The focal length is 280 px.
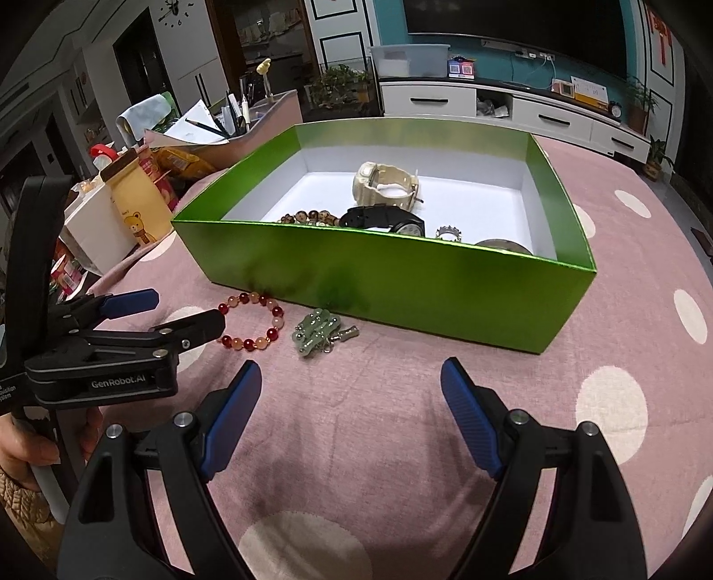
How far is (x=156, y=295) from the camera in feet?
0.662

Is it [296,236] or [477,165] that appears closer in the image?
[296,236]

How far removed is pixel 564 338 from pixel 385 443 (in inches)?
5.32

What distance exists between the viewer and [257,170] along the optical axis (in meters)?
0.260

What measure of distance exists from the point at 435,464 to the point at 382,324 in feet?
0.308

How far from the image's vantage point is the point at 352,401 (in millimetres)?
146

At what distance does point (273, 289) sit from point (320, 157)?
209 millimetres

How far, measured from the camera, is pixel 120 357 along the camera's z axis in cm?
8.0

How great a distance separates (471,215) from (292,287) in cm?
17.3

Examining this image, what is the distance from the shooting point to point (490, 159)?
241 mm

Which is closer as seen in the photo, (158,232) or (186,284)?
(186,284)

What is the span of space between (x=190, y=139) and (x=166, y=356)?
18.39 inches

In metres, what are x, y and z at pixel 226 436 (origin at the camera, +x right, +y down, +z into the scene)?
(-0.042, 0.048, 0.074)

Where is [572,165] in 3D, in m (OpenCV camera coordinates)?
(0.345, -0.194, 0.293)

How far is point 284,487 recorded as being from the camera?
0.383 ft

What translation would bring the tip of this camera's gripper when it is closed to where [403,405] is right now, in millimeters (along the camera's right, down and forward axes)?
(27, 27, 11)

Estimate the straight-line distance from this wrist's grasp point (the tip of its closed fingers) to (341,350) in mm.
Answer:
41

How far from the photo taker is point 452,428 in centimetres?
12.6

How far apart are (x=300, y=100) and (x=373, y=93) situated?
2088mm

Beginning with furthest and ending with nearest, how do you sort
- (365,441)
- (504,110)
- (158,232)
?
1. (504,110)
2. (158,232)
3. (365,441)

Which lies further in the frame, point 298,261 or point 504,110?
point 504,110

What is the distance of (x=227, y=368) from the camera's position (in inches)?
6.78

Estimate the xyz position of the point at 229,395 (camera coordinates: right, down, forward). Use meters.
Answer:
(-0.044, 0.038, 0.086)

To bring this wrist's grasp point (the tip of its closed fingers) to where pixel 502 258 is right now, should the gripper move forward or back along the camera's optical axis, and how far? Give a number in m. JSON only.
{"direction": "back", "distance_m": 0.027}

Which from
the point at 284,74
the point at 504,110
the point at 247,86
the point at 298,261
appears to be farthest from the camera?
the point at 284,74

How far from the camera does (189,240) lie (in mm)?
190

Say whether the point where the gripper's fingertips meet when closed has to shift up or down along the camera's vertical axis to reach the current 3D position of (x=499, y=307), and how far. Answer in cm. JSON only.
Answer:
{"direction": "up", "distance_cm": 2.7}
